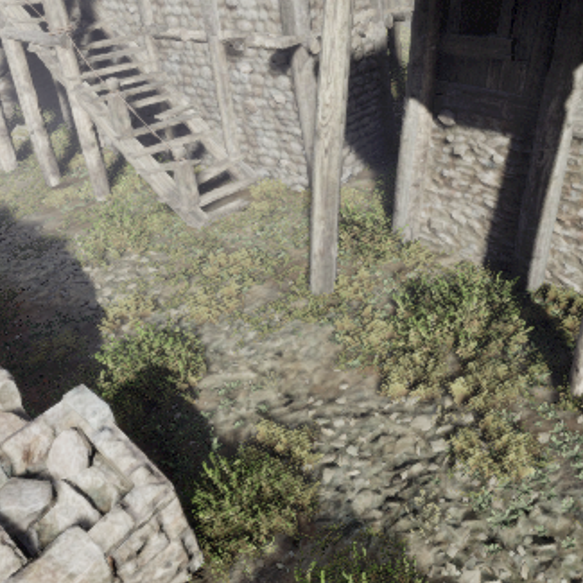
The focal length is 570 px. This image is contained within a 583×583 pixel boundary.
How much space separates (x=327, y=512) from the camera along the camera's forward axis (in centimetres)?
609

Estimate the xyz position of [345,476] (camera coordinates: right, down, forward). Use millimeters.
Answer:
(651, 2071, 6470)

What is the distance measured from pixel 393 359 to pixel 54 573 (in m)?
4.83

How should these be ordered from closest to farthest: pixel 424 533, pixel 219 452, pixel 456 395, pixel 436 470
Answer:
pixel 424 533 → pixel 436 470 → pixel 456 395 → pixel 219 452

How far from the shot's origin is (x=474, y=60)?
8.47 metres

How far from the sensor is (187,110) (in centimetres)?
1472

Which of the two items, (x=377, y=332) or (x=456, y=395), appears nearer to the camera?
(x=456, y=395)

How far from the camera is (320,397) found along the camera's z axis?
7.92 m

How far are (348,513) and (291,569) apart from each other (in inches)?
30.9

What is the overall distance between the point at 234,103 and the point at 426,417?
9.49 m

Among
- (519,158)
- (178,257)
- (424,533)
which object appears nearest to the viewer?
(424,533)

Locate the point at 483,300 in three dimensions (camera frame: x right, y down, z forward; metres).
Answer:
(3.02, 0.14, 8.57)

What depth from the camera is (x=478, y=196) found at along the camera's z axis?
923 cm

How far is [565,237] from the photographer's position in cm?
815

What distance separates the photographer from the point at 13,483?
5.43m

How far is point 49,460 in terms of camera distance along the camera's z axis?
226 inches

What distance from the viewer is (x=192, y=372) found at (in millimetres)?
8994

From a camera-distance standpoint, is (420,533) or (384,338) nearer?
(420,533)

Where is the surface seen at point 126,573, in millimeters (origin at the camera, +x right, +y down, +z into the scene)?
(-1343, 2398, 5260)

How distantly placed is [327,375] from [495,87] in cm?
502

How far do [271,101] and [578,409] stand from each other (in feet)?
30.8

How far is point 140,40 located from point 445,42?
9.15 m

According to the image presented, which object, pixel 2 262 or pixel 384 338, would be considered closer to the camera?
pixel 384 338
